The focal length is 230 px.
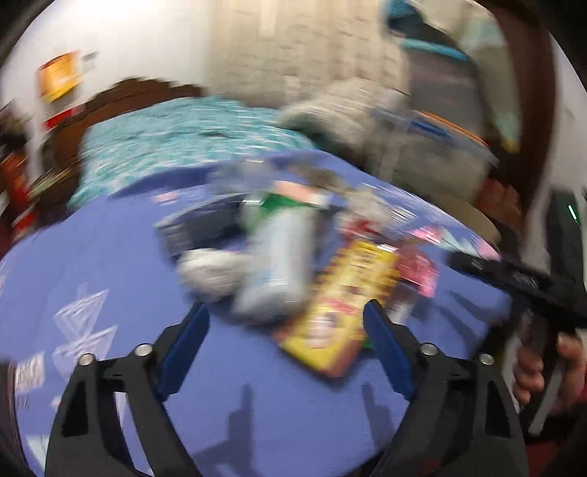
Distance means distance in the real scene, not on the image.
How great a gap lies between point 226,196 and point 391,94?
2.038ft

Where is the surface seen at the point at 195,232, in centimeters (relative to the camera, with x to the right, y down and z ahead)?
(-13.0, -1.9, 30.0)

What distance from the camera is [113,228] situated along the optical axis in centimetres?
33.3

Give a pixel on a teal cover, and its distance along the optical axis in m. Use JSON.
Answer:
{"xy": [176, 136], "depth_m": 1.149}

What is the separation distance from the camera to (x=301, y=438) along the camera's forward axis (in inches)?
4.51

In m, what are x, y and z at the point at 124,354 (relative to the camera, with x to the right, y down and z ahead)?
(-0.152, 0.101, 0.151)

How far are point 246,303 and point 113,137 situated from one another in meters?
1.892

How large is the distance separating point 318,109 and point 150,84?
189.8cm

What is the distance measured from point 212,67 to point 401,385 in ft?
9.114

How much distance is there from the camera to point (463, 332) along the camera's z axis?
0.569 feet

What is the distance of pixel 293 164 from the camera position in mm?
604

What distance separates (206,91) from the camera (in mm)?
1939

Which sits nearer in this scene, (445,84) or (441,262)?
(441,262)

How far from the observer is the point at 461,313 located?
19.5cm

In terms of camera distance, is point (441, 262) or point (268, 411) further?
point (441, 262)

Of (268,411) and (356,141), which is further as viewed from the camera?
(356,141)

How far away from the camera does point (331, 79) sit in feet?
3.941

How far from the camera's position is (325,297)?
0.177 metres

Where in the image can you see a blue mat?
(92, 264)
